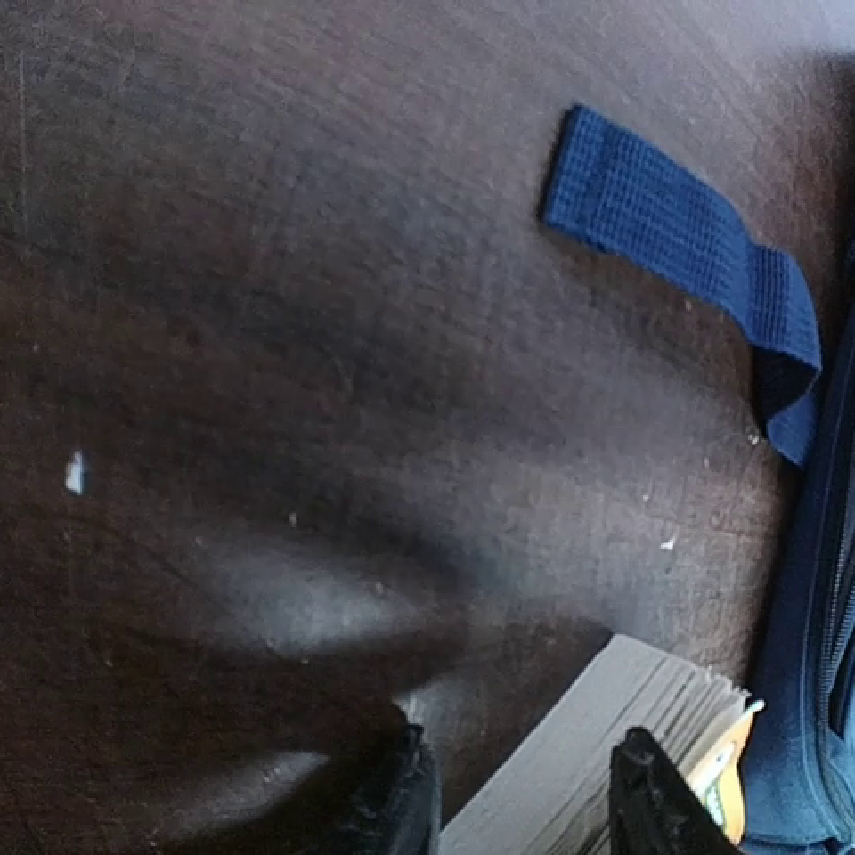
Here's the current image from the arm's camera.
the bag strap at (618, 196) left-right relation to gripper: Right.
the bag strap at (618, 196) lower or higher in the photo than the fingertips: Higher.
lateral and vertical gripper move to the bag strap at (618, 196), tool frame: Right: 0.7 inches and up: 3.4 inches.
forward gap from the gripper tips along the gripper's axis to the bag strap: 1.9 inches.
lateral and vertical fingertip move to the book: Right: 0.2 inches and down: 0.7 inches.
